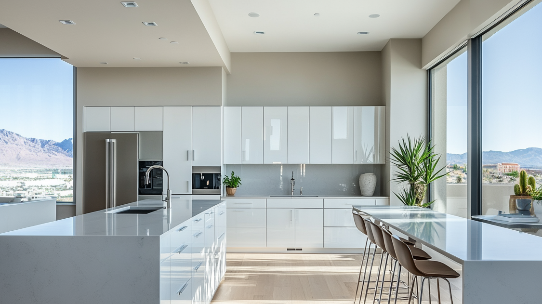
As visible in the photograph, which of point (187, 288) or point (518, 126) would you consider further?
point (518, 126)

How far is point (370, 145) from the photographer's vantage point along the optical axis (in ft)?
20.9

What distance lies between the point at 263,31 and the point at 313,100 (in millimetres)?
1508

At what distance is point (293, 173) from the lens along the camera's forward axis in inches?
270

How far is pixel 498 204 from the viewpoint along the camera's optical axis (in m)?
4.07

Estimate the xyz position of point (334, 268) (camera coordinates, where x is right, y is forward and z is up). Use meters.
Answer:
(0.82, 5.27, -1.48)

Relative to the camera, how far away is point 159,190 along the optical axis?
6332 millimetres

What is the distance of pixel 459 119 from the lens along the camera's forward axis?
506 centimetres

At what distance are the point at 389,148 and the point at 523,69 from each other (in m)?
2.67

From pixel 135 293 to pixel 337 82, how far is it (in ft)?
17.2

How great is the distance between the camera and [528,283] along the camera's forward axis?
5.94ft

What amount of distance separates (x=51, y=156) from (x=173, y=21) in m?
3.74

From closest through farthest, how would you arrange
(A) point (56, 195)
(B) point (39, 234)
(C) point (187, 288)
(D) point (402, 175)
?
(B) point (39, 234) < (C) point (187, 288) < (D) point (402, 175) < (A) point (56, 195)

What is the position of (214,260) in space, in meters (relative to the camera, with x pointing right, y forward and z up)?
(-0.53, 4.02, -1.04)

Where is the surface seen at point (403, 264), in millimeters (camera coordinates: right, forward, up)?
(809, 2482, -685)

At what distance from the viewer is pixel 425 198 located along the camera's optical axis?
236 inches

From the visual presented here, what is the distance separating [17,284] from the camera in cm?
230

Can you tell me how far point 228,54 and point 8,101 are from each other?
351 cm

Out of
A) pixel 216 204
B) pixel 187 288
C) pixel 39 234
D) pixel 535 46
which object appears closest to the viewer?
pixel 39 234

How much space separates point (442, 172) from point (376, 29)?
2155 millimetres

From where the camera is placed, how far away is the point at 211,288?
3807mm

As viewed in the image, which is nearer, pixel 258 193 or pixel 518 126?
pixel 518 126

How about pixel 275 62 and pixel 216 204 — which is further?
pixel 275 62
